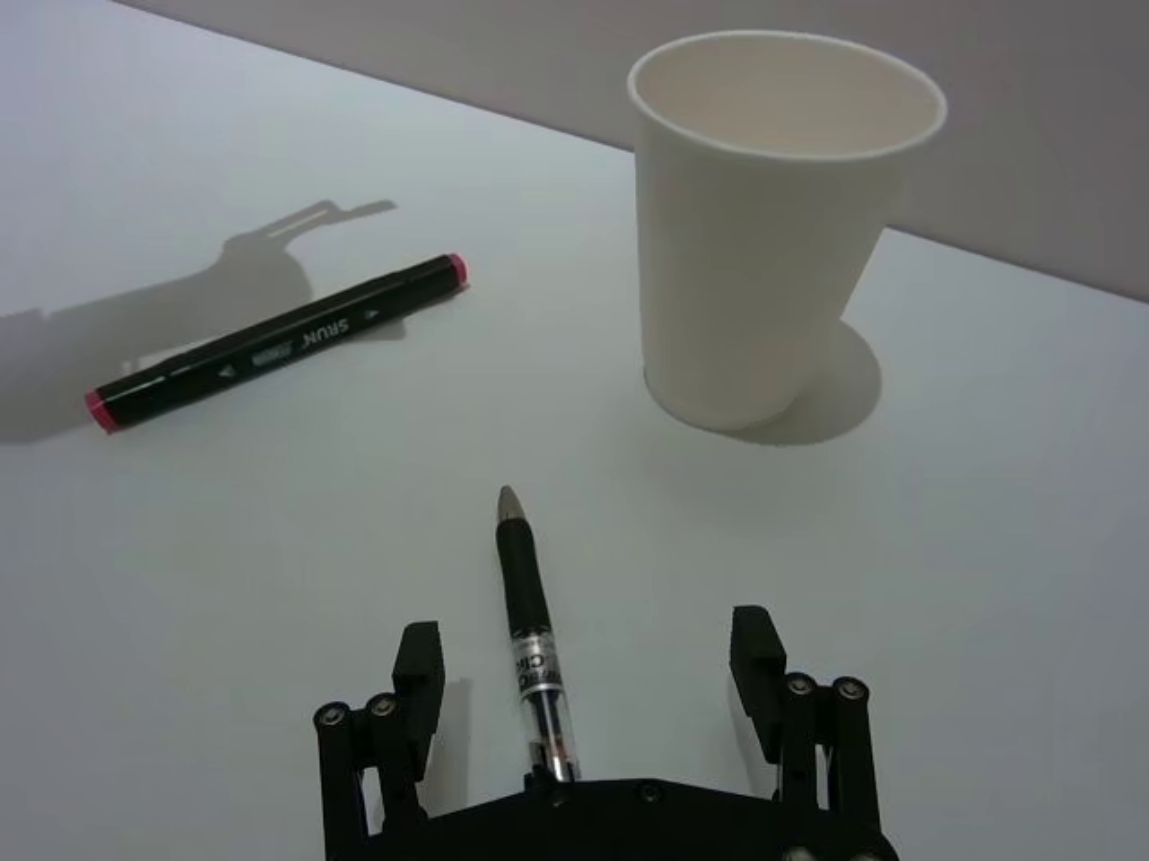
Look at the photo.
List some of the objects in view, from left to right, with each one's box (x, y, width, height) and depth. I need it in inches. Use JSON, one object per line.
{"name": "black marker", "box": [84, 255, 383, 177], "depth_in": 10.9}
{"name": "black pen", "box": [496, 486, 84, 296], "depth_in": 7.5}
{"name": "white paper cup", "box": [628, 30, 318, 400], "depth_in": 7.0}

